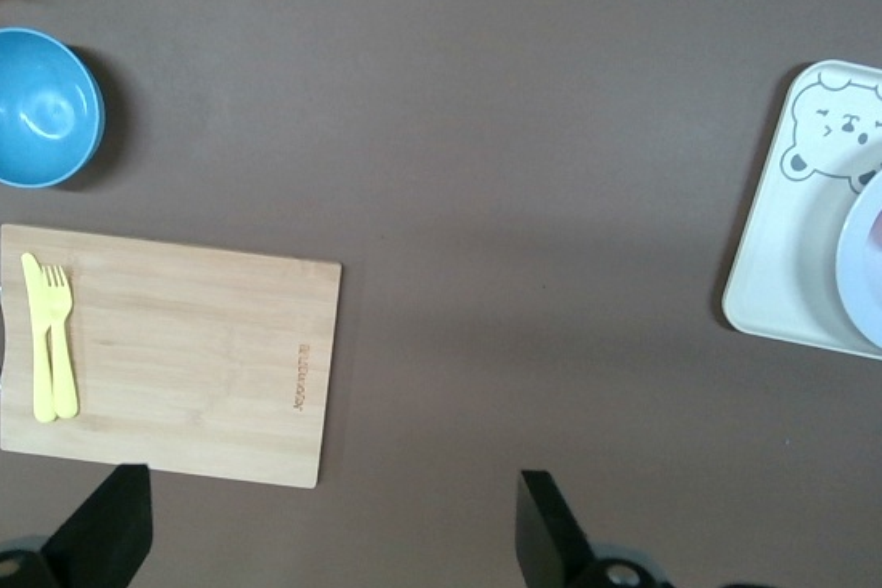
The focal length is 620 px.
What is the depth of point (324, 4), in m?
0.567
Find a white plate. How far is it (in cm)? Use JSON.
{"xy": [858, 250], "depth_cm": 60.4}
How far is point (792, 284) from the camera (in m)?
0.610
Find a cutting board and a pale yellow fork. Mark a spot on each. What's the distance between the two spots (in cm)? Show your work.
Cutting board: at (202, 346), depth ≈ 61.6 cm
Pale yellow fork: at (60, 295), depth ≈ 60.3 cm
Difference in the image plane ≈ 14.6 cm
Depth difference = 61.6 − 60.3 = 1.3 cm
Straight-line distance = √(difference in the image plane² + depth difference²) = √(14.6² + 1.3²) = 14.7 cm
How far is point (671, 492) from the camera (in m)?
0.656
